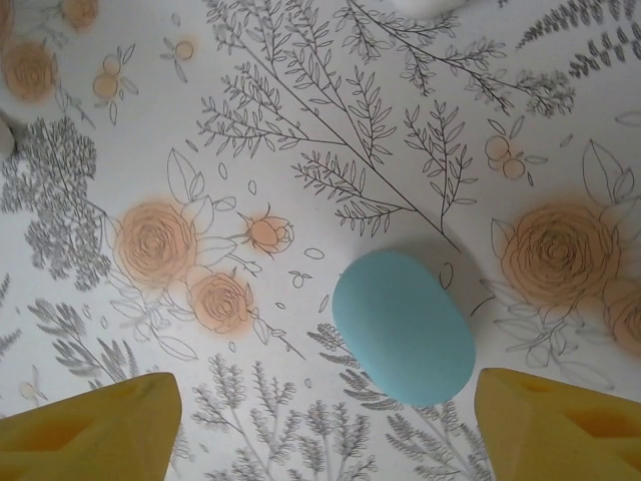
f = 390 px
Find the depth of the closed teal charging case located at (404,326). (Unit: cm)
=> I'd estimate 13.8 centimetres.
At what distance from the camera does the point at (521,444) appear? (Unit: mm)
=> Depth: 75 millimetres.
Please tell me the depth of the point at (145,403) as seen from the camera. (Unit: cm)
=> 7.8 centimetres.
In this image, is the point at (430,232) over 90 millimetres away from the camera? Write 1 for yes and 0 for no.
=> 1
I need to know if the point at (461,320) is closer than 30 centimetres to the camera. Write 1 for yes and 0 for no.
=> 1
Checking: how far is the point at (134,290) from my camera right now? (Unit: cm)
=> Looks like 18.4 centimetres.
